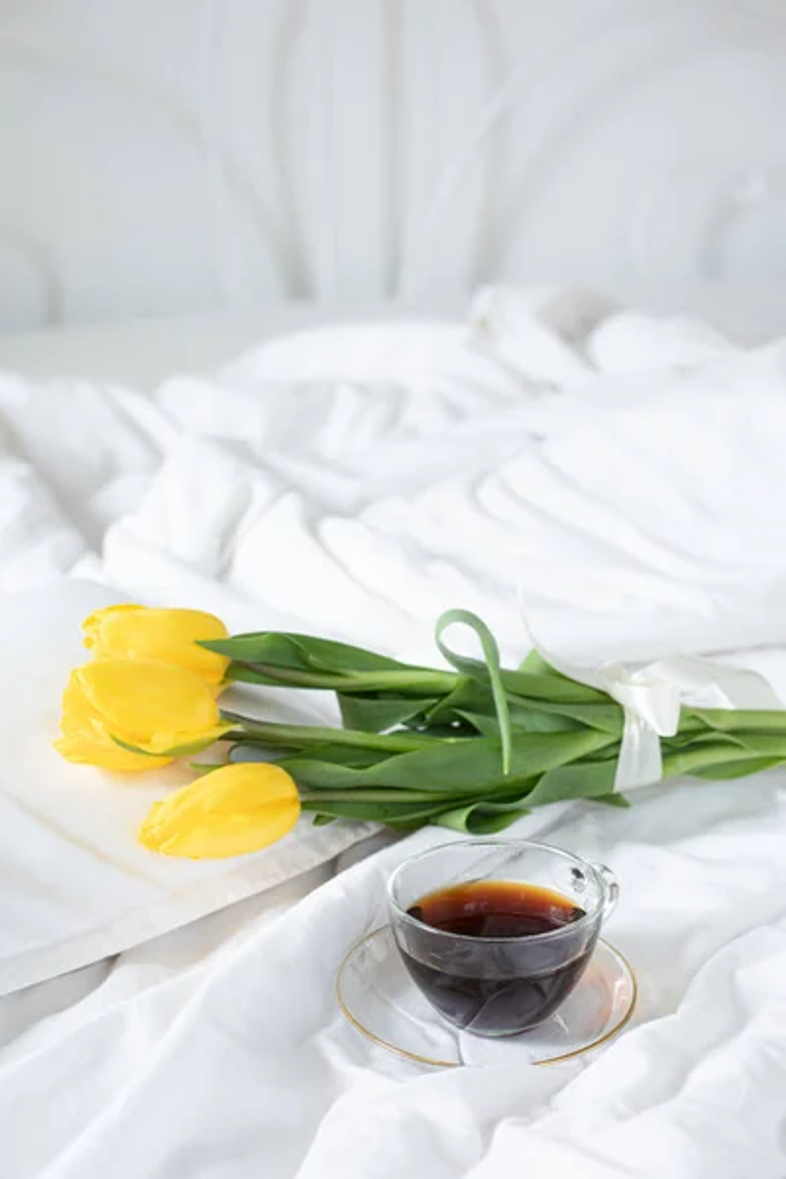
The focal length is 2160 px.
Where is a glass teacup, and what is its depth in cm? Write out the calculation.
Location: (498, 928)
Edge pixels: (395, 940), (610, 912)
Apparent span = √((610 − 395)² + (940 − 912)²) = 217 px
Real span ≈ 9.9 cm
Distance = focal length × real span / apparent span = 2160 × 9.9 / 217 = 98.5 cm
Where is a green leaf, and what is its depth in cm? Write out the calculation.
Location: (456, 765)
Edge pixels: (299, 781), (610, 741)
Apparent span = √((610 − 299)² + (781 − 741)²) = 314 px
Real span ≈ 16.2 cm
Distance = focal length × real span / apparent span = 2160 × 16.2 / 314 = 111.4 cm
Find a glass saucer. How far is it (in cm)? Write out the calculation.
Location: (450, 1048)
Edge pixels: (340, 1005), (627, 1020)
Apparent span = √((627 − 340)² + (1020 − 1005)²) = 287 px
Real span ≈ 13.1 cm
Distance = focal length × real span / apparent span = 2160 × 13.1 / 287 = 98.6 cm
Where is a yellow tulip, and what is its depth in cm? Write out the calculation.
Location: (136, 714)
Edge pixels: (61, 720), (217, 710)
Apparent span = √((217 − 61)² + (720 − 710)²) = 156 px
Real span ≈ 7.6 cm
Distance = focal length × real span / apparent span = 2160 × 7.6 / 156 = 105.2 cm
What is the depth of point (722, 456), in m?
1.51
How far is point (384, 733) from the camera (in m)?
1.16
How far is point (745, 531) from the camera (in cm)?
143.2
